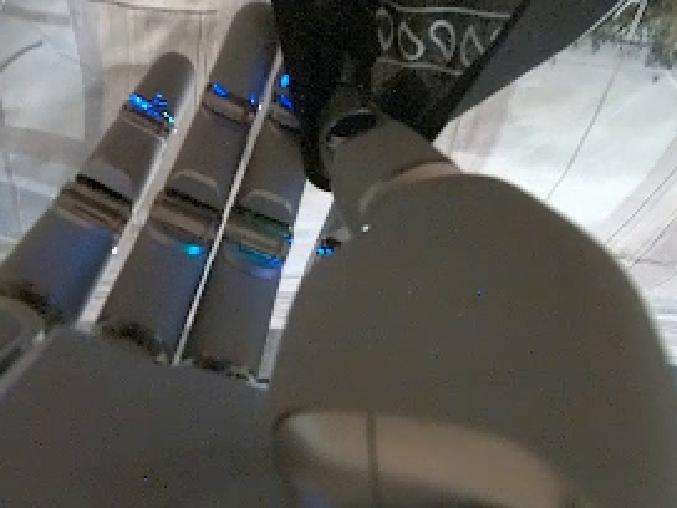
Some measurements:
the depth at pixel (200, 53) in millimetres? 476
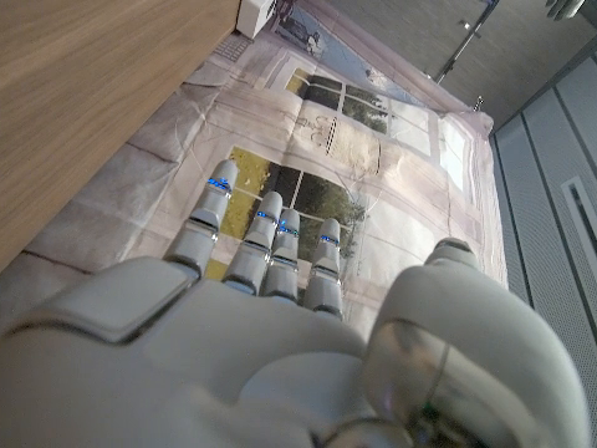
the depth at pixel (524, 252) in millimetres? 1395
